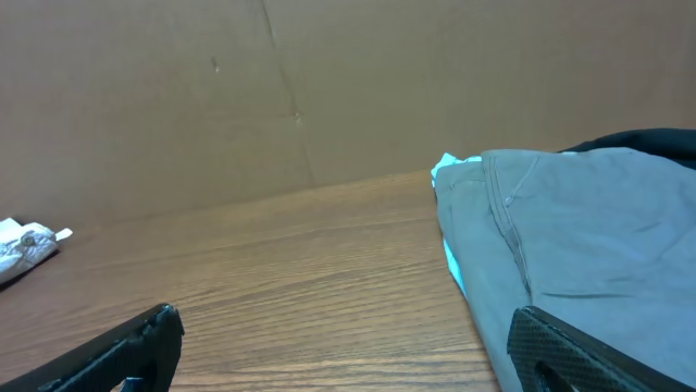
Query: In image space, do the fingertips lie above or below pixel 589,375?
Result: Above.
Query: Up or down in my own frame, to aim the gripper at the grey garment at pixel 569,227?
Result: Down.
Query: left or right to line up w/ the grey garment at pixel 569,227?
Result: Right.
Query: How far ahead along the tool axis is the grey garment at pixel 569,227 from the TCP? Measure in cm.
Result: 20.9cm.
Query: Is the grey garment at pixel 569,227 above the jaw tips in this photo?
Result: Yes.
